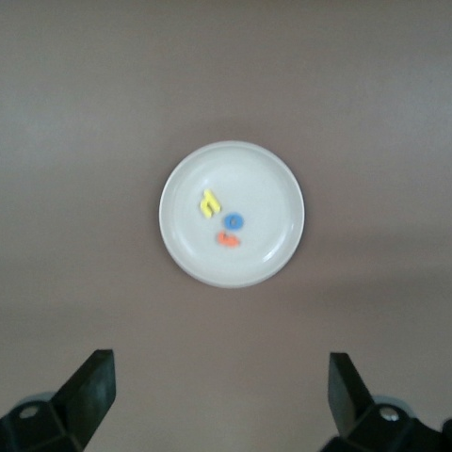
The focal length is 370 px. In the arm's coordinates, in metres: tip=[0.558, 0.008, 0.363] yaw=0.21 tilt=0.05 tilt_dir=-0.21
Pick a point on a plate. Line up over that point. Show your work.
Plate: at (266, 188)
Going straight down, the gripper lands at: (228, 236)
Gap right in the picture ≈ 0.053 m
Gap up in the picture ≈ 0.065 m
Picture right, in the arm's axes = (cos(yaw), sin(yaw)) = (cos(0.21), sin(0.21)) = (0.978, 0.208)
Picture up, in the arm's axes = (-sin(yaw), cos(yaw)) = (-0.208, 0.978)
Move = gap right · picture right + gap up · picture up = 0.053 · (0.978, 0.208) + 0.065 · (-0.208, 0.978) = (0.038, 0.075) m
New position = tip + move = (0.558, 0.008) + (0.038, 0.075) = (0.596, 0.083) m
Distance to move = √(0.038² + 0.075²) = 0.084 m
Lined up already (within 0.02 m)? 0.084 ≥ 0.02, so no
